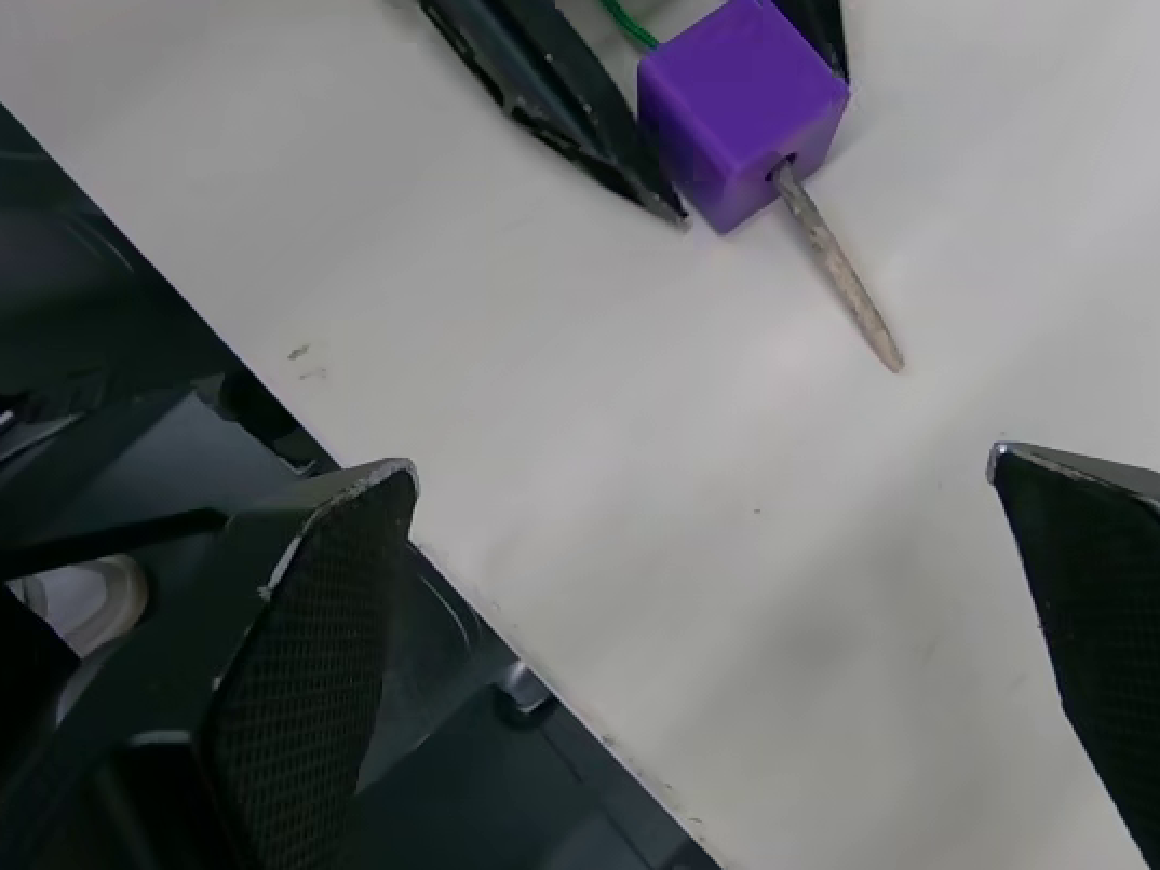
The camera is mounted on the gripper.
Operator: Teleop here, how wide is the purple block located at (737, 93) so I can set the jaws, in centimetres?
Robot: 3.5 cm or so.
